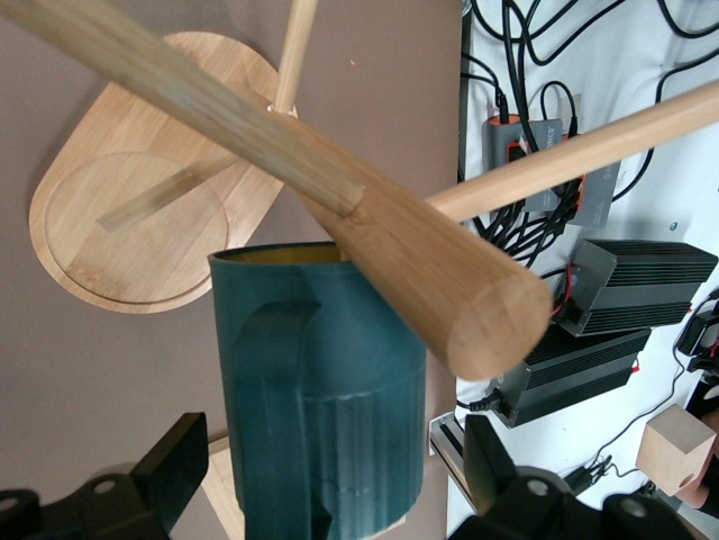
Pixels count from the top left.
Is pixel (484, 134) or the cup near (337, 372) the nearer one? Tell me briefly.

the cup near (337, 372)

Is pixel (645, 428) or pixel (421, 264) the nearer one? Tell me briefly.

pixel (421, 264)

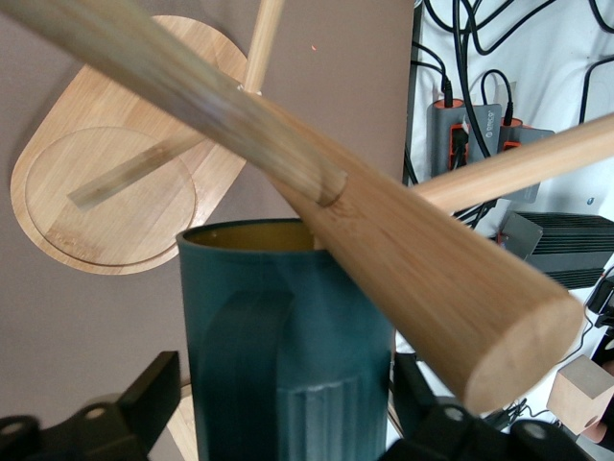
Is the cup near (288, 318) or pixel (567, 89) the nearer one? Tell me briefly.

the cup near (288, 318)

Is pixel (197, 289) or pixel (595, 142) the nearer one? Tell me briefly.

pixel (595, 142)

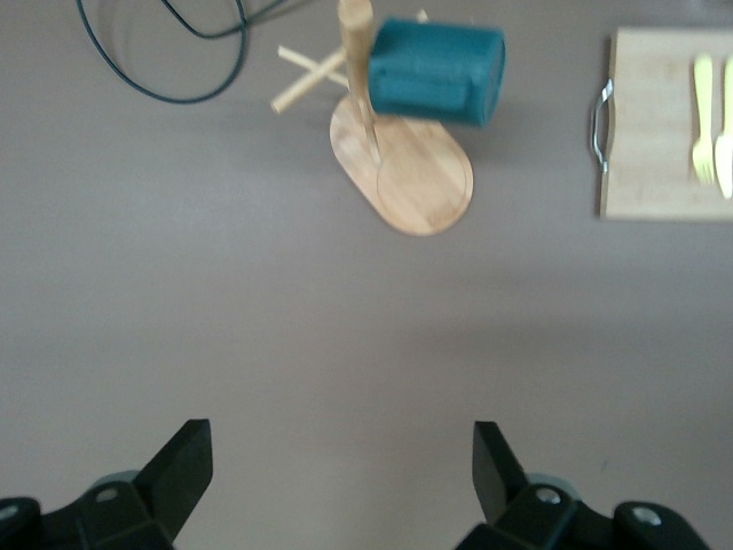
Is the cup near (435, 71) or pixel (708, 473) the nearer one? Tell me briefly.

the cup near (435, 71)

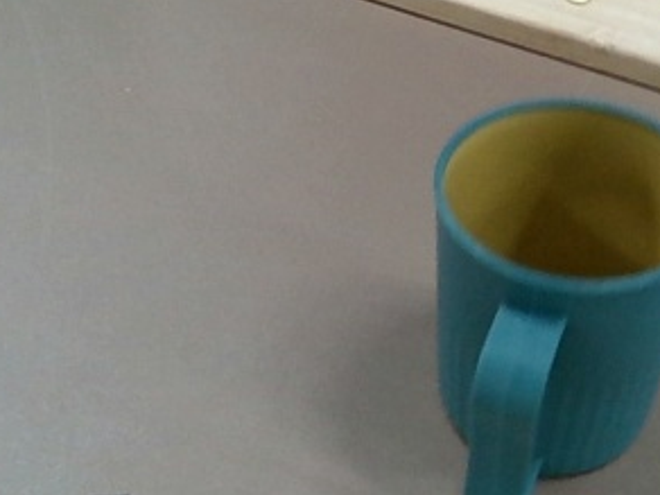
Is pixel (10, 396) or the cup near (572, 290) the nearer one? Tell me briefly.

the cup near (572, 290)

